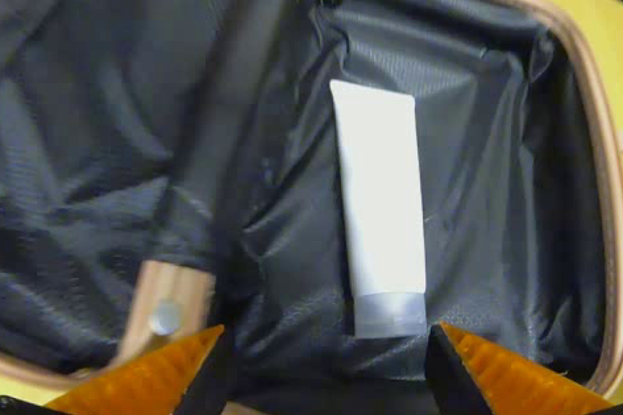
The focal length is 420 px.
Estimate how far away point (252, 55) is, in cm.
18.1
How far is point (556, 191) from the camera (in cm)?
23.6
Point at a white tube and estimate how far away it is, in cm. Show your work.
Pixel: (374, 112)
Edge pixels: (344, 210), (420, 203)
Size in pixels = √((420 − 344)² + (210 − 203)²) = 76 px
Actual size ≈ 4.3 cm
Depth = focal length × actual size / size in pixels = 420 × 4.3 / 76 = 23.8 cm
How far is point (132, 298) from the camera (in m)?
0.14
